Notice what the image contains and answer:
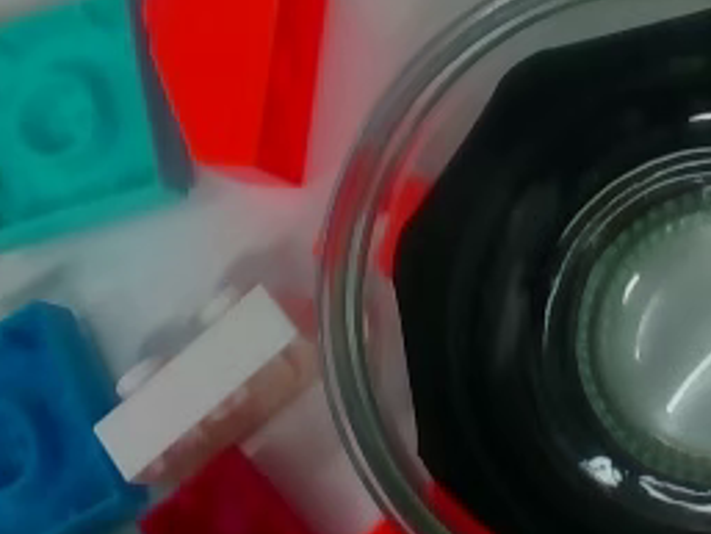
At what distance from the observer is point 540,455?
0.21 metres

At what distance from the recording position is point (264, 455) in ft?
0.77

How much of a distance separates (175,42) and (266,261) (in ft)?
0.11

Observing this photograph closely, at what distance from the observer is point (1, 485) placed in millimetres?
239

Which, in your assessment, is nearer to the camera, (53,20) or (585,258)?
(585,258)

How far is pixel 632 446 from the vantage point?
0.686 ft

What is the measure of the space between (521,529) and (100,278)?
0.08m

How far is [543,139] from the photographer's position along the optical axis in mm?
203

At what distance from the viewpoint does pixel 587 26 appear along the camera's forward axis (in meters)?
0.19

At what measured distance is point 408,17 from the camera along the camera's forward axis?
0.24 metres

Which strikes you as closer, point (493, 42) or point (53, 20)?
point (493, 42)

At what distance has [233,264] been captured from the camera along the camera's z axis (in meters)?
0.24

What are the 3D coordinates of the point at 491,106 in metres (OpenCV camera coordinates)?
(0.016, -0.019, 0.200)

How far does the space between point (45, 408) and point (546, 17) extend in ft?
0.30

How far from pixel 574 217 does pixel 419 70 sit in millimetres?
31

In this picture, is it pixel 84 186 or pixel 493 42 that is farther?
pixel 84 186

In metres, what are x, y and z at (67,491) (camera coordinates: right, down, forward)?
(-0.039, 0.031, 0.235)

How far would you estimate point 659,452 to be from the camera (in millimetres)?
208

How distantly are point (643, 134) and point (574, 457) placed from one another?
41mm

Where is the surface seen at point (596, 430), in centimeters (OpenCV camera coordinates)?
(3.0, 2.1, 21.0)

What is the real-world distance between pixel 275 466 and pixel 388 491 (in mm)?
43
